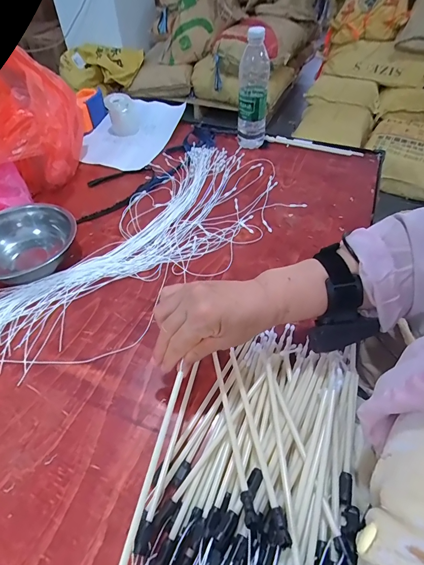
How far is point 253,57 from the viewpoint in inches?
25.23

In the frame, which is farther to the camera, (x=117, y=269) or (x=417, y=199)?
(x=417, y=199)

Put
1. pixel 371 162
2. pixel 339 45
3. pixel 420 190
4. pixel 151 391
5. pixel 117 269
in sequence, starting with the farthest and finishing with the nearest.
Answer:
1. pixel 339 45
2. pixel 420 190
3. pixel 371 162
4. pixel 117 269
5. pixel 151 391

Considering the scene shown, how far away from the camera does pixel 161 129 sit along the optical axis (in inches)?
31.63

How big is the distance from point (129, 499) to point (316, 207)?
20.61 inches

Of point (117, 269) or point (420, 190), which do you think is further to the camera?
point (420, 190)

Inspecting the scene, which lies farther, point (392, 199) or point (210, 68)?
point (210, 68)

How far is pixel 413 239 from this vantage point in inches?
12.81

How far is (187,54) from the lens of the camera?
233.4cm

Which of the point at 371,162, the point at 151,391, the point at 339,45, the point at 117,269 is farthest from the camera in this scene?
the point at 339,45

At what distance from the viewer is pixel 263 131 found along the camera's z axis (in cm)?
75.2

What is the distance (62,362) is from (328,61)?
2613mm

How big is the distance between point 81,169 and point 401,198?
1.620m

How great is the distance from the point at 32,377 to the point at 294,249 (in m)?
0.410

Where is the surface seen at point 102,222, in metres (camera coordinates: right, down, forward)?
(-0.197, -0.108, 0.597)

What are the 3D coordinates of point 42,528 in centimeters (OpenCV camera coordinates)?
(-15.4, 22.5, 30.4)

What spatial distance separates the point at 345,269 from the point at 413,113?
2239 mm

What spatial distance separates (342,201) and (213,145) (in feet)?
1.057

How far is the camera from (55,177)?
642 mm

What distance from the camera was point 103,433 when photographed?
0.358 meters

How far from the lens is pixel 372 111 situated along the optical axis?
211.4cm

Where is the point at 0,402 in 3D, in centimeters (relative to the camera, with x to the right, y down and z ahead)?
(-24.3, 13.8, 38.3)

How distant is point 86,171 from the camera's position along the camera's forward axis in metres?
0.712
